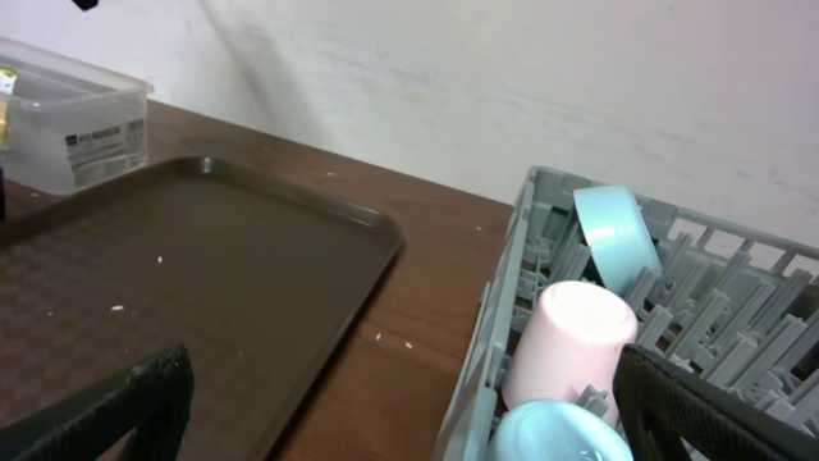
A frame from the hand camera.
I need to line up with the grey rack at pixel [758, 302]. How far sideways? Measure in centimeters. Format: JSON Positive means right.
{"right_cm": 30.5}
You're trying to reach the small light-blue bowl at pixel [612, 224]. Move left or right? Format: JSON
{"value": "right"}
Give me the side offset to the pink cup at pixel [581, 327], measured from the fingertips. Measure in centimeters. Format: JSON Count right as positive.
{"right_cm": 9.9}
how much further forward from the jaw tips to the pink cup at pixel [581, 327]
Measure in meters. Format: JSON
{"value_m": 0.119}
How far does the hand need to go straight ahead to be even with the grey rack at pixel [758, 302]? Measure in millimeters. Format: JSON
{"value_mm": 229}
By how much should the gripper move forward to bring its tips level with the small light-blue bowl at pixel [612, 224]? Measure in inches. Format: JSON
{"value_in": 10.5}
